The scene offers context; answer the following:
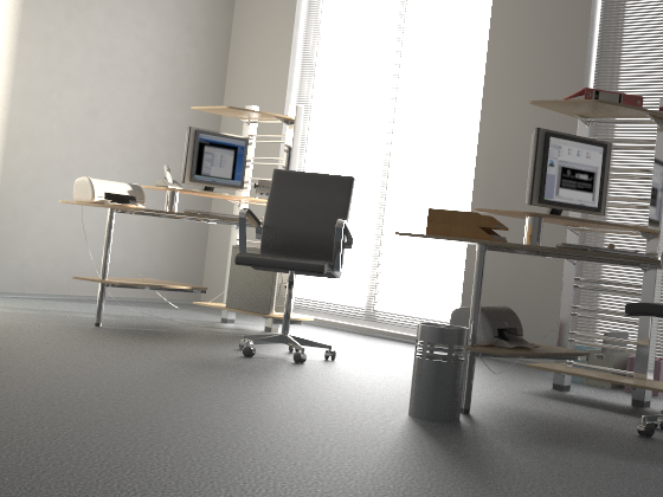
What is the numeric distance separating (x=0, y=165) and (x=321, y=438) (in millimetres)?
4948

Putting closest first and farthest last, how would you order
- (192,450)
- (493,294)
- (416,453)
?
(192,450) → (416,453) → (493,294)

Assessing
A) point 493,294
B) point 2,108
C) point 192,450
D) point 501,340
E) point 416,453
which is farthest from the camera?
point 2,108

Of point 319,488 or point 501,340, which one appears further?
point 501,340

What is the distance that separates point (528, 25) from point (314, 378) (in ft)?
10.2

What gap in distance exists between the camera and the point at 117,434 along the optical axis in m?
3.29

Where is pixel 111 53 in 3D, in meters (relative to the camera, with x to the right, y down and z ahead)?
(-1.73, -1.54, 8.29)

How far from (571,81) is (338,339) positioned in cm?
232

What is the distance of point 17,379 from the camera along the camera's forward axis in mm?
4149

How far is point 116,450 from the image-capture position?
10.1ft

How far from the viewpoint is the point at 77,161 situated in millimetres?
8157

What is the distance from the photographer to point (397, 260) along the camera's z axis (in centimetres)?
765

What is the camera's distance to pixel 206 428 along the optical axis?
352 centimetres

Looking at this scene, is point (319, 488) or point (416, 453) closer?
point (319, 488)

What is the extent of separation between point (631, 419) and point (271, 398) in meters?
1.67

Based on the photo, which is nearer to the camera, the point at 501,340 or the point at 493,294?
the point at 501,340

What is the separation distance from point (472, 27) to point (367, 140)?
1.29m

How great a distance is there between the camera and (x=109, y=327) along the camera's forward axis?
6.43 metres

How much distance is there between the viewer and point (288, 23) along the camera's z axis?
8.59 m

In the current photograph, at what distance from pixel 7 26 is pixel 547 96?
12.8 feet

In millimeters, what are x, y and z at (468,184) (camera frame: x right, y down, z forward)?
(970, -457, 7392)

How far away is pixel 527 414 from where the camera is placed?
457cm

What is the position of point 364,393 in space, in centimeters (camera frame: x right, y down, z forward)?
(15, 65, 472)
